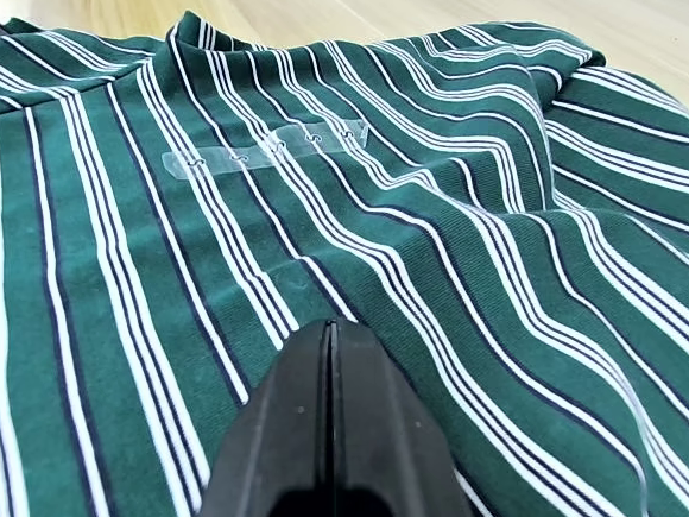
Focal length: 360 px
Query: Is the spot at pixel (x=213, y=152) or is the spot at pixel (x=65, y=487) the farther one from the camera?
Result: spot at pixel (x=213, y=152)
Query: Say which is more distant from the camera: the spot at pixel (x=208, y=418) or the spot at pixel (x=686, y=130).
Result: spot at pixel (x=686, y=130)
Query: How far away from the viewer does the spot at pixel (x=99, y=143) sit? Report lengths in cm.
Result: 16.2
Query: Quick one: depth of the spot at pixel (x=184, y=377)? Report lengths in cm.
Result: 10.0
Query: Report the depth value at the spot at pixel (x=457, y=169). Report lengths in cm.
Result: 15.9
